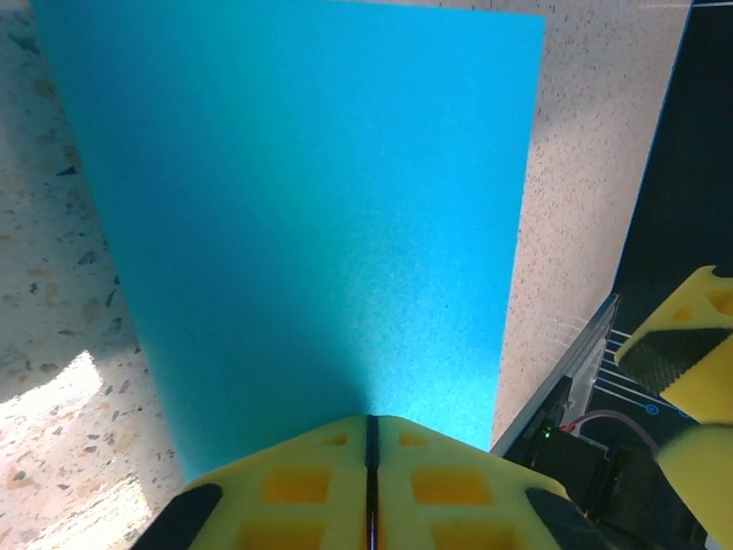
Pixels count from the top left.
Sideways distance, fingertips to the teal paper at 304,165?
left: 0.012m

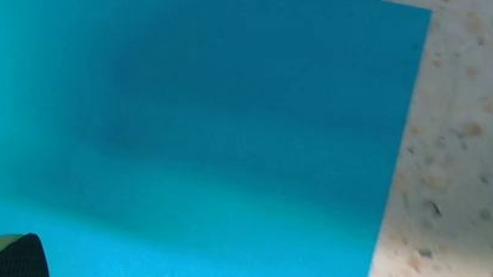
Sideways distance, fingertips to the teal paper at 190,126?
left: 0.019m

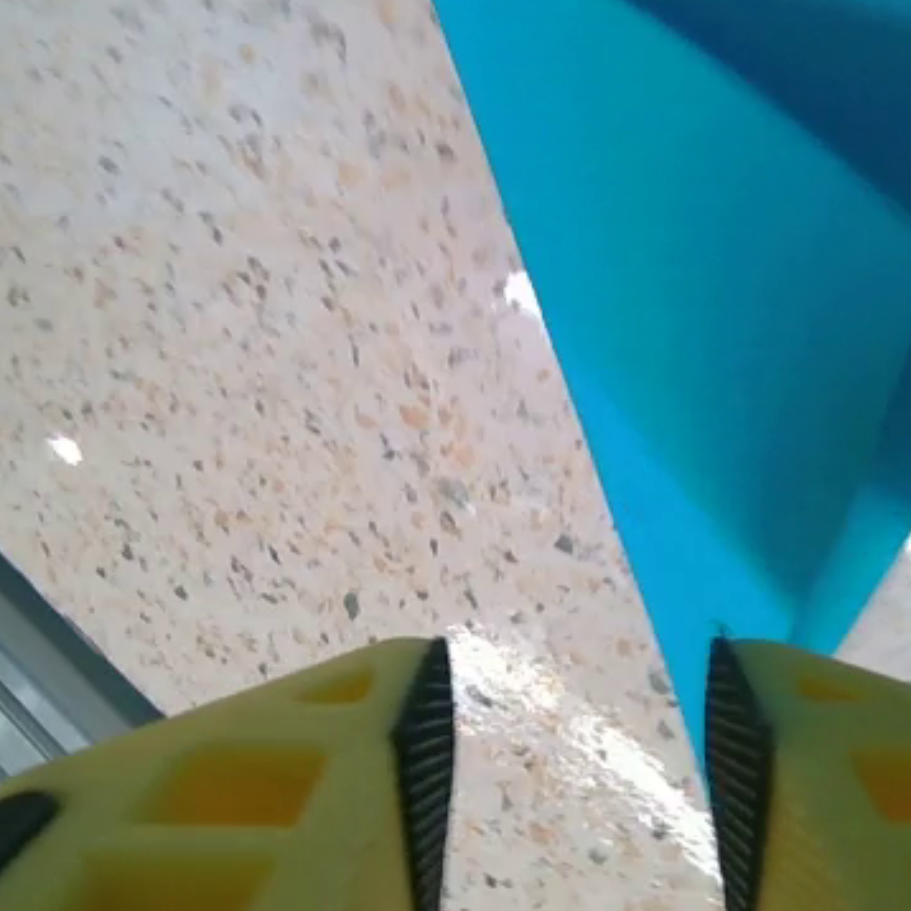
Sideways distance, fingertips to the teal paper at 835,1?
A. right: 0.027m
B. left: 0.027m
A. right: 0.027m

